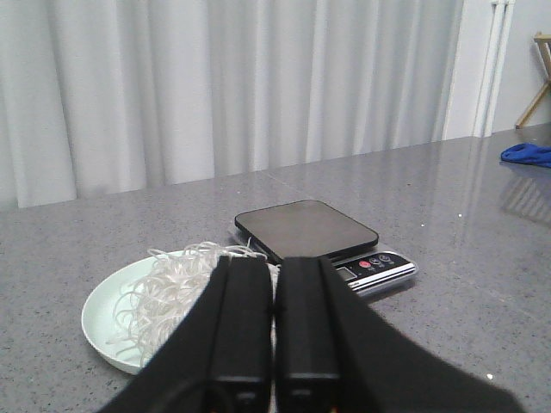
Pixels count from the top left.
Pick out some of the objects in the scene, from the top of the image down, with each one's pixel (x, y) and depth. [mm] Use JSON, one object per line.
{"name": "white curtain", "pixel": [97, 97], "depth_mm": 678}
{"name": "wooden stick", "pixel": [536, 101], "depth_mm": 1271}
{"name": "blue cloth", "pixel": [528, 153], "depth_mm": 945}
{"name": "digital kitchen scale", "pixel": [307, 227], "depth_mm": 518}
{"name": "white string pile", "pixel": [146, 315], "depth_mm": 348}
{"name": "white plate", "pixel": [98, 325], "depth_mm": 378}

